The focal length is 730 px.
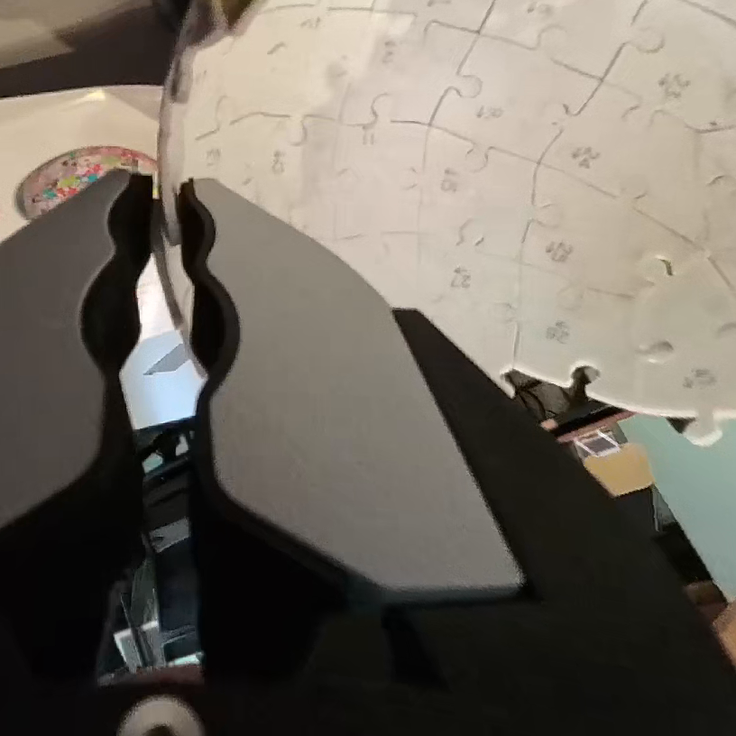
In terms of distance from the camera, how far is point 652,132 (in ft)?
0.46

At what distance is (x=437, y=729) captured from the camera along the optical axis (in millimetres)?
58

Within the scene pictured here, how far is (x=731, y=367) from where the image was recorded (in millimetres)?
162

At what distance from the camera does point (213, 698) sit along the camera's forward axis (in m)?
0.06

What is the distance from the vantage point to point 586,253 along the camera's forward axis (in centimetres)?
16.7

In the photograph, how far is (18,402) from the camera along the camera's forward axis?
0.07 metres

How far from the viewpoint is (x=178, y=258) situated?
0.12 meters

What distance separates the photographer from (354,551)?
72 millimetres
